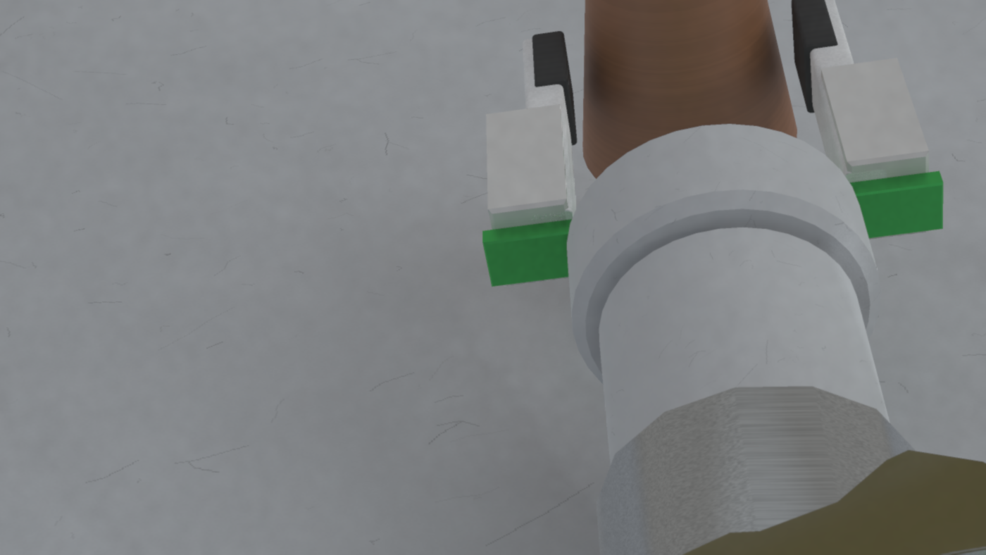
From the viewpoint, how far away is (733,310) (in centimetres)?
39.9

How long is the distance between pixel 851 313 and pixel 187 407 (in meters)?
0.210

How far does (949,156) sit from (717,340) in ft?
1.009

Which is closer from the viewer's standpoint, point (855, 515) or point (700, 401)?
point (855, 515)

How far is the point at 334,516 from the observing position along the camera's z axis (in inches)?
19.03

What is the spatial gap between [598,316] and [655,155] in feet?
0.141

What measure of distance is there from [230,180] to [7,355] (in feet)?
0.421

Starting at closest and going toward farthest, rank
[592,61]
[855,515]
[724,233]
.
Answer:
[855,515] → [724,233] → [592,61]

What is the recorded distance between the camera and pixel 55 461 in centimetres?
50.4

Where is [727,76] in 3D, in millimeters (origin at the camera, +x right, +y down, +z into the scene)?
(69, -60, 522)

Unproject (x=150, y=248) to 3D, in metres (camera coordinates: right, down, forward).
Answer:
(-0.118, -0.010, 0.608)

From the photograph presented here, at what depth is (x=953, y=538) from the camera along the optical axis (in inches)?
13.09

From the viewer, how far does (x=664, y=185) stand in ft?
1.412

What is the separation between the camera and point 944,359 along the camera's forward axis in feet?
1.805

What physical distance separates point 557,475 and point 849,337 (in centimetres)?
12.1

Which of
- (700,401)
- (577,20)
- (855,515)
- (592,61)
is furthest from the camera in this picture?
(577,20)

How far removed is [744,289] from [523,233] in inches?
3.33

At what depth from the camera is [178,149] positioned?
0.672 meters

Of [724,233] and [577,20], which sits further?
[577,20]

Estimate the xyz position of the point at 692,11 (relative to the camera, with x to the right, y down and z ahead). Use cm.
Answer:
(5.8, -7.7, 50.9)

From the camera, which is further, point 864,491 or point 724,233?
point 724,233

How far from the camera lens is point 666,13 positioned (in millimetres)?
509

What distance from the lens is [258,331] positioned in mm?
563
